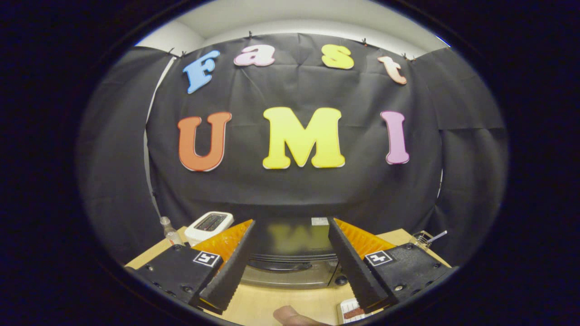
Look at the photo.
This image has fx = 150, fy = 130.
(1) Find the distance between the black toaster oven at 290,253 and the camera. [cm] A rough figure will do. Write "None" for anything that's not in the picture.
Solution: 24 centimetres
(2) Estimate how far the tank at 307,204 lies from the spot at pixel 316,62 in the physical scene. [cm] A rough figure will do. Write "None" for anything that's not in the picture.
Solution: None
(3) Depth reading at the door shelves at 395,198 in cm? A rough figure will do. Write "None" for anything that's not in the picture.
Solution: None
